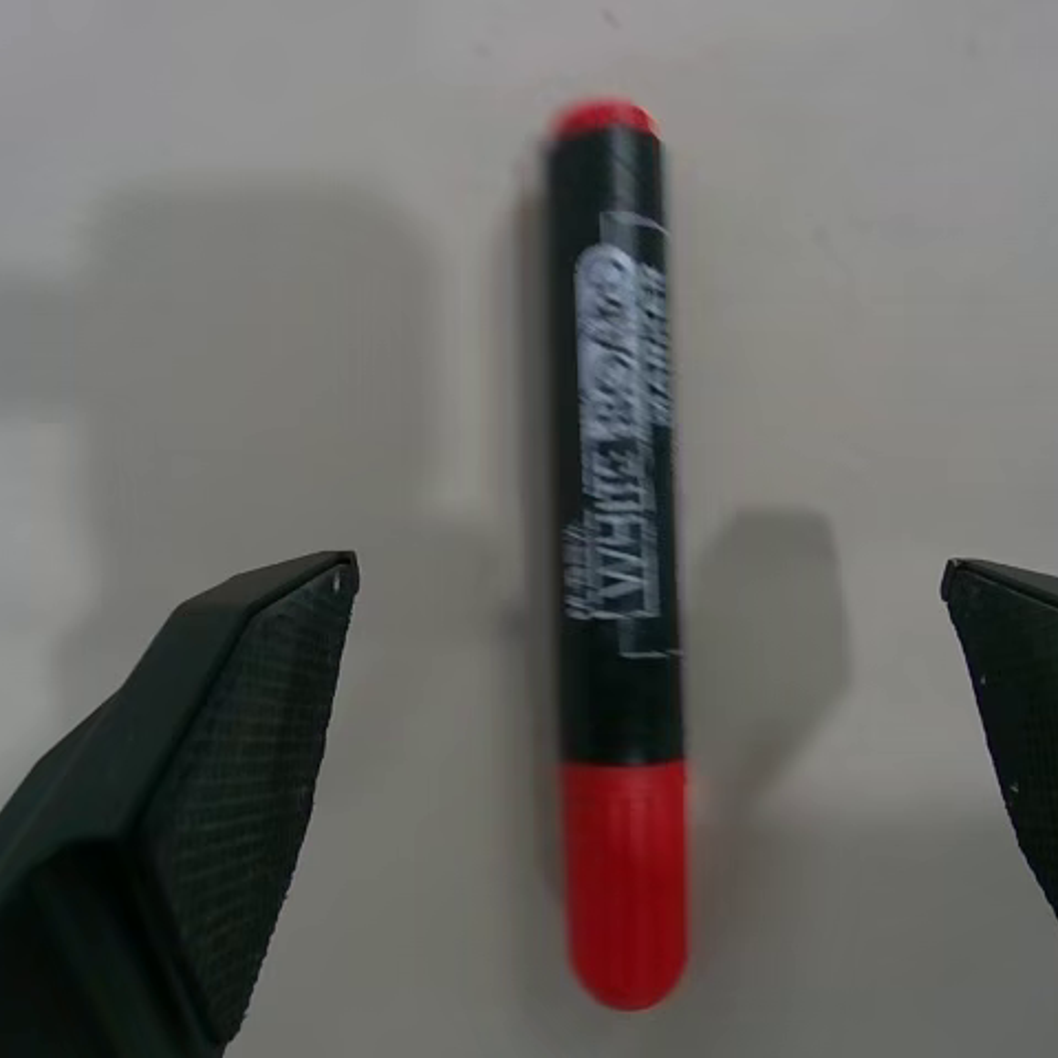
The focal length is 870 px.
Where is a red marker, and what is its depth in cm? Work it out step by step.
Pixel: (622, 660)
Endpoints: (602, 102), (630, 1007)
Apparent size = sqrt((630 - 602)^2 + (1007 - 102)^2) = 905 px
Actual size: about 12.0 cm
Distance = focal length * actual size / apparent size = 870 * 12.0 / 905 = 11.5 cm
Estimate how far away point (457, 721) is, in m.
0.13
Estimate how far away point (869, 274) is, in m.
0.12
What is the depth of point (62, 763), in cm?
6.3
